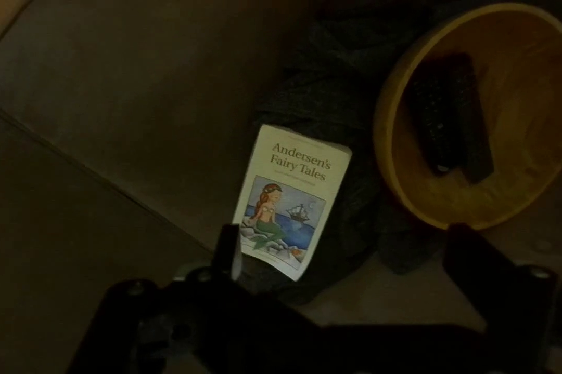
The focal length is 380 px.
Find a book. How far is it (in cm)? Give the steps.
Pixel: (298, 165)
Opposite edges: (243, 184), (327, 216)
Size in pixels = sqrt((327 - 243)**2 + (216 - 184)**2) = 90 px
Physical size ~ 12.6 cm
Depth = focal length * physical size / size in pixels = 380 * 12.6 / 90 = 53.2 cm
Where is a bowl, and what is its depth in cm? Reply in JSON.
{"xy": [518, 42], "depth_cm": 49.1}
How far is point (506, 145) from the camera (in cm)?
56.8
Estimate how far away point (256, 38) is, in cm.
51.7
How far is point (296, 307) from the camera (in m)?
0.65
